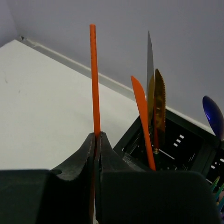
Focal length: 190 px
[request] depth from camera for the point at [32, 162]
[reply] 332 mm
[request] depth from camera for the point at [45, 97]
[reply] 423 mm
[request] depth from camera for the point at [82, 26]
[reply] 416 mm
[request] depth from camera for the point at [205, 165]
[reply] 213 mm
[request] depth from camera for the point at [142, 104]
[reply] 231 mm
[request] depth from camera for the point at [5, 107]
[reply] 399 mm
